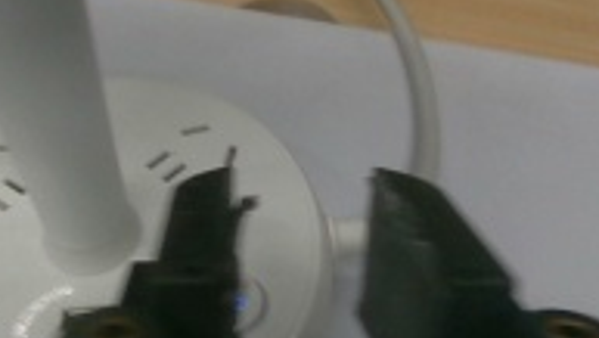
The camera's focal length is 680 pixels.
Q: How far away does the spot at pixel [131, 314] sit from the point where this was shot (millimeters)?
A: 73 mm.
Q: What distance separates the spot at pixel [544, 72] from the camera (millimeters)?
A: 258 mm.
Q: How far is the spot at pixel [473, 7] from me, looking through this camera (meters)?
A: 0.32 m.
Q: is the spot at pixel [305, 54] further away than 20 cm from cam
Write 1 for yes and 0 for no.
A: 1
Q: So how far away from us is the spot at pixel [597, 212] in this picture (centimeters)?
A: 22 cm.
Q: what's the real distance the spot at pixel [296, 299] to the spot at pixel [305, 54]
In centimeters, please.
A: 12 cm.
